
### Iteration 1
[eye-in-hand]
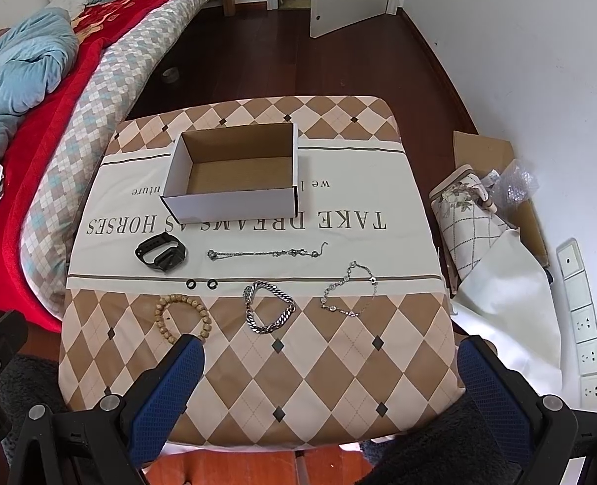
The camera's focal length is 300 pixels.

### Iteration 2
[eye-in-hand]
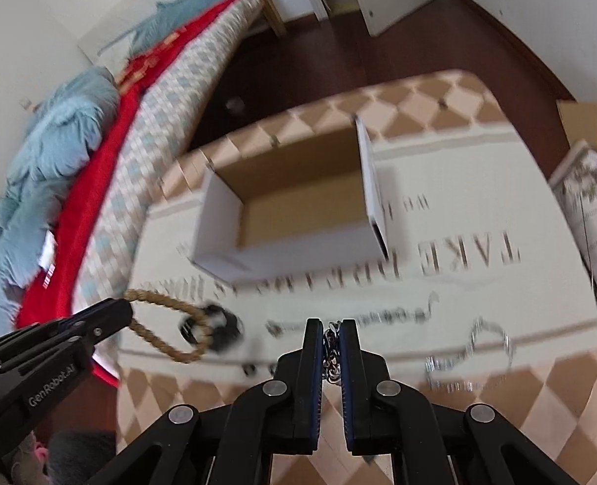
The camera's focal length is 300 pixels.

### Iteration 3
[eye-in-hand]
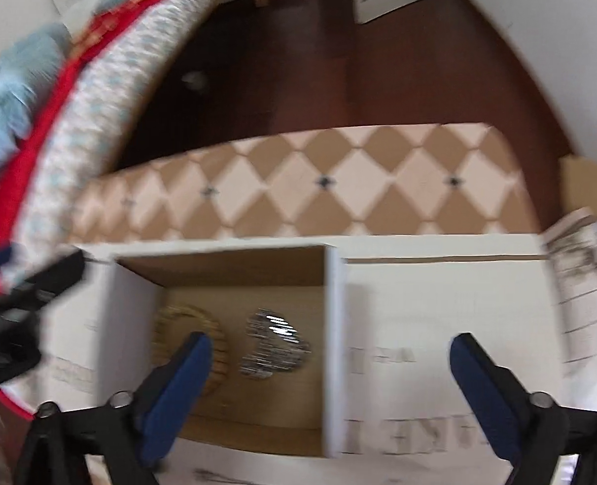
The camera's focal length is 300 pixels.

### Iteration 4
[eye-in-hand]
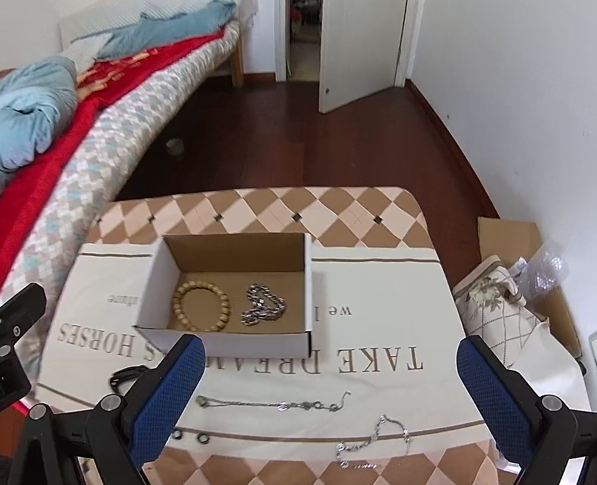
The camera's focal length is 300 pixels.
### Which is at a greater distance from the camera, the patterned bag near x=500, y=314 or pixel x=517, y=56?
Pixel x=517, y=56.

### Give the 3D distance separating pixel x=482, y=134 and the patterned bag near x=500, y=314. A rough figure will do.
842 millimetres.

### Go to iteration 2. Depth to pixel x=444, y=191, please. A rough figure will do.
285 millimetres.

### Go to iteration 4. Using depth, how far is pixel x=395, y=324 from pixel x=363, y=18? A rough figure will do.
1723 millimetres.

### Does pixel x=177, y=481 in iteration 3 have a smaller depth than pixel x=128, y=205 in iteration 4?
Yes.

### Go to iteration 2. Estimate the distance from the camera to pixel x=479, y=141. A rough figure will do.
293 millimetres.

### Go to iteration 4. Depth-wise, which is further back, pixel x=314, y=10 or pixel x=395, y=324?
Pixel x=314, y=10.

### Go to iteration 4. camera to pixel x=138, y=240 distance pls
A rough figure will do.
437 millimetres.

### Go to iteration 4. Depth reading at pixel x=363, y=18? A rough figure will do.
1354 millimetres.

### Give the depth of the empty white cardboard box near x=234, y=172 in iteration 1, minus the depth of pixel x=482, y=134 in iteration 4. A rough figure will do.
-581 millimetres.

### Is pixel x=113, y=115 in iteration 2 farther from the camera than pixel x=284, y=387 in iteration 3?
Yes.

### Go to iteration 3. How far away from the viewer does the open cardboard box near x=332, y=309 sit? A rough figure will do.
160 millimetres.

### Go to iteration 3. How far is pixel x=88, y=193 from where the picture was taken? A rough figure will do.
370 millimetres.

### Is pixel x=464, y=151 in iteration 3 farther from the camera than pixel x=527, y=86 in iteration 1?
No.

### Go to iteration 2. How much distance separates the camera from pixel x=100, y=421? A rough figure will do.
898 millimetres.

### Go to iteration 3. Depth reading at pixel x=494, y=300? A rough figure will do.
203 millimetres.

